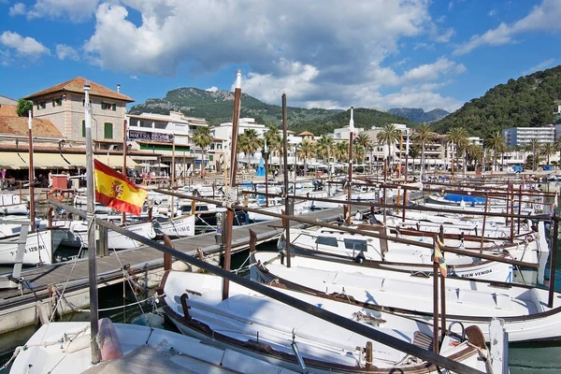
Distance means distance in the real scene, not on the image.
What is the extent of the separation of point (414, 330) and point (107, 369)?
7.46 metres

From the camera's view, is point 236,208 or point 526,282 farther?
point 526,282

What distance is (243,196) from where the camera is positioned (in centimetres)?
4134

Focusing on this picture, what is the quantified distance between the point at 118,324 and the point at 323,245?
1283cm

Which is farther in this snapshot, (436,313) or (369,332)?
(436,313)

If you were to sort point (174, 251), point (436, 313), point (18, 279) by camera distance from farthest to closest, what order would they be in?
point (18, 279)
point (436, 313)
point (174, 251)

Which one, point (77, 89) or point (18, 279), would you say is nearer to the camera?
point (18, 279)

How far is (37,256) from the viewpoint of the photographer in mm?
20047

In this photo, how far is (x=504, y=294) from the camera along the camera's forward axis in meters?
13.4

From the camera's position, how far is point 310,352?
883 centimetres

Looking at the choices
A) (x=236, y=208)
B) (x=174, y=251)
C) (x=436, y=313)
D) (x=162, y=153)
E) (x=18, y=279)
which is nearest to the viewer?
(x=174, y=251)

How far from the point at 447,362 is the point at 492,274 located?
15805 millimetres

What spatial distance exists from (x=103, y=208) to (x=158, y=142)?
41.5 metres

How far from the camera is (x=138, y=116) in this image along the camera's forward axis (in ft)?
248

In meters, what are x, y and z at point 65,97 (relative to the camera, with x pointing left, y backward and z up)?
(28.04, -54.28, 11.67)

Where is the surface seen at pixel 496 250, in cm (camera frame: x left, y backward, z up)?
(-1055, -2034, -309)

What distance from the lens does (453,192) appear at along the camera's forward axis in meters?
22.4

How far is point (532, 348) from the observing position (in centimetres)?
1283

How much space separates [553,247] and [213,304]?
10194 mm

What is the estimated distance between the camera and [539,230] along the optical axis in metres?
23.7

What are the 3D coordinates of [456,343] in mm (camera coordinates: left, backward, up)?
(-3778, -8906, -3357)

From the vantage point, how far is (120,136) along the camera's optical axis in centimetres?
5941

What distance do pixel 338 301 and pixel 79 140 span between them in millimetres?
52628
